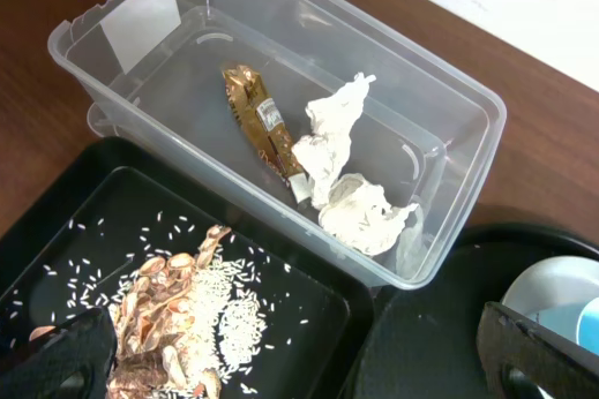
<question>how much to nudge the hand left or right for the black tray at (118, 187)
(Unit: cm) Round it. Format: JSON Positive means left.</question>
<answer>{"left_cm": 16}</answer>
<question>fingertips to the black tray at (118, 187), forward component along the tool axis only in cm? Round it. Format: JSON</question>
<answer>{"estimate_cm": 23}</answer>
